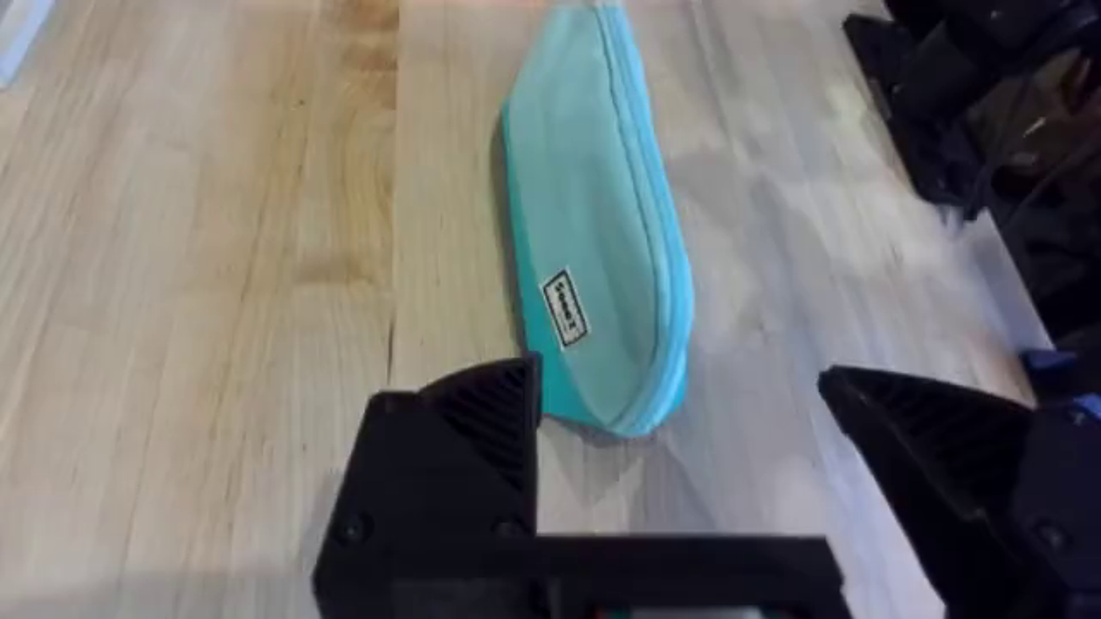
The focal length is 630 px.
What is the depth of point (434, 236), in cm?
32.7
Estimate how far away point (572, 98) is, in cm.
29.7
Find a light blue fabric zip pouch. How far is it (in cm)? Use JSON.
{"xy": [602, 258], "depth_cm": 25.6}
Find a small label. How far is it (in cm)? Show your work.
Pixel: (559, 293)
Edge pixels: (554, 276), (577, 341)
Size in the image = sqrt((577 - 554)^2 + (341 - 276)^2) = 69 px
Actual size ≈ 3.2 cm
Distance = focal length * actual size / size in the image = 630 * 3.2 / 69 = 29.2 cm
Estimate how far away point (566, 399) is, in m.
0.284
